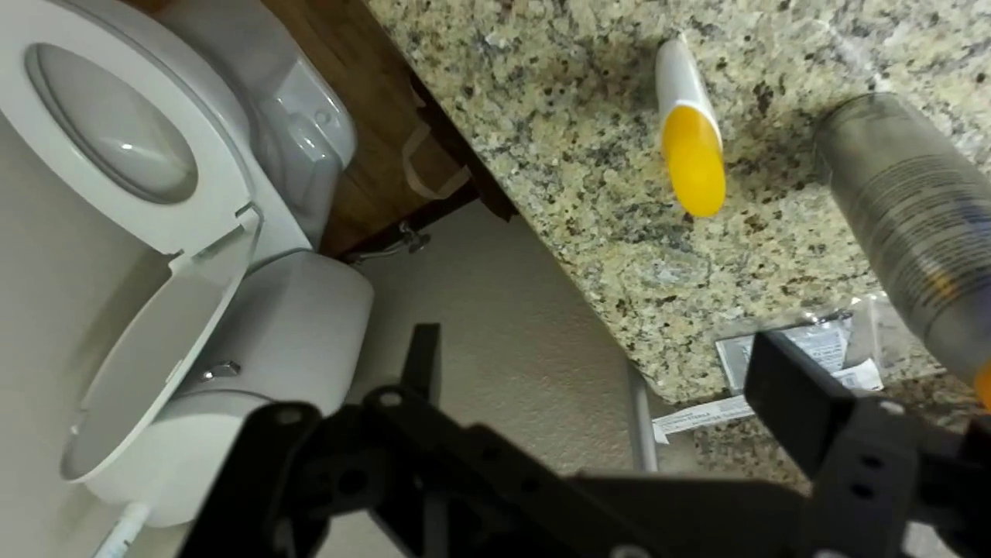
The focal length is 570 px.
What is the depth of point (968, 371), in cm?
19.1
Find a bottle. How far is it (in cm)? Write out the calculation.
Position in the image: (688, 128)
Edges: (661, 132), (718, 122)
Size in the image = √((718 - 661)² + (132 - 122)²) = 58 px
Real size ≈ 2.3 cm
Distance from the camera = focal length · real size / size in the image = 570 · 2.3 / 58 = 22.6 cm
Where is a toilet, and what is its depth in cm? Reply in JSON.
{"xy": [231, 233], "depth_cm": 107.6}
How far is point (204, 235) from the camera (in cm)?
108.0
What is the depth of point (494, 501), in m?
0.082
